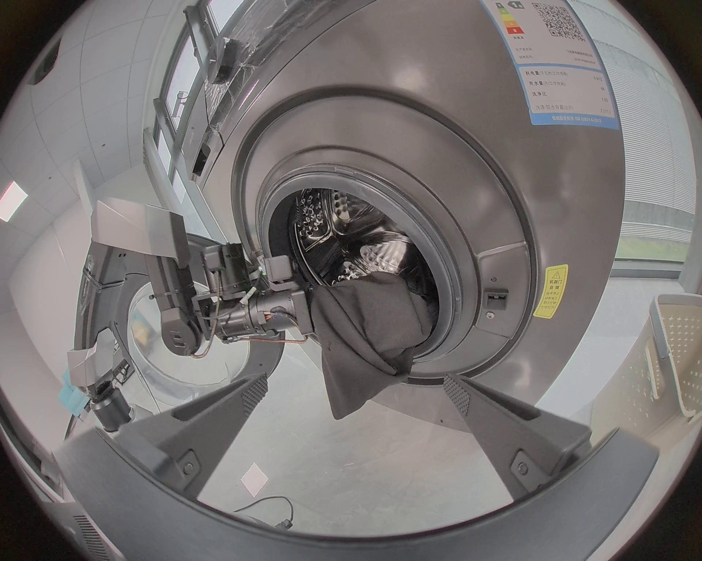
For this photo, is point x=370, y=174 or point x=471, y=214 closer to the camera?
Point x=471, y=214
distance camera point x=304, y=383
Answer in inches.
27.0 in
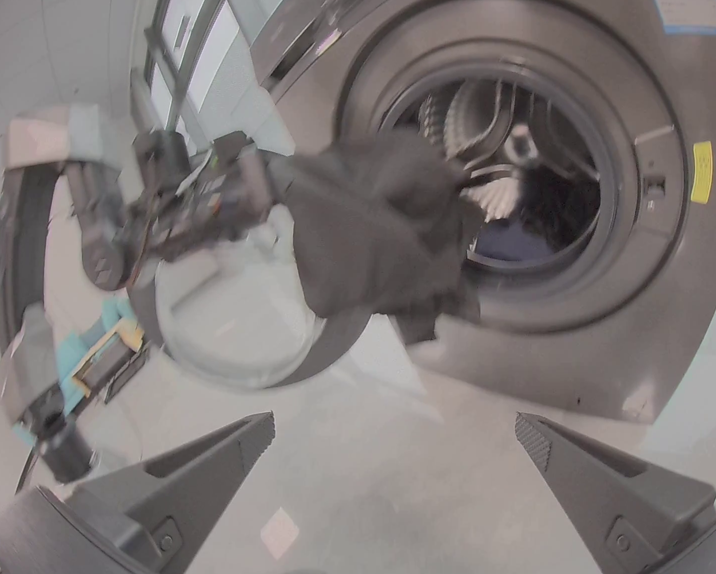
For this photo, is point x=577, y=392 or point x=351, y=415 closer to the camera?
Point x=577, y=392
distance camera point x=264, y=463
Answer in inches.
26.1 in
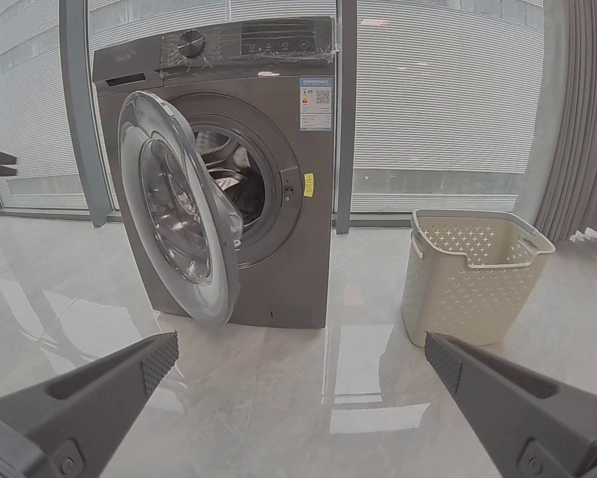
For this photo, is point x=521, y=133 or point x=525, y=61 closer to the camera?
Point x=525, y=61
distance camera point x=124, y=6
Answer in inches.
35.8 in
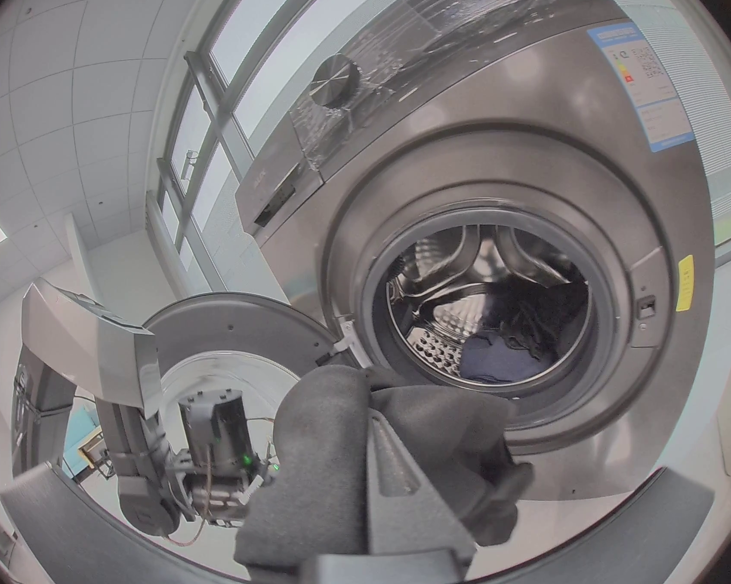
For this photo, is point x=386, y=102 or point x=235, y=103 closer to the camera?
Point x=386, y=102
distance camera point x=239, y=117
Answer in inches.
46.5 in
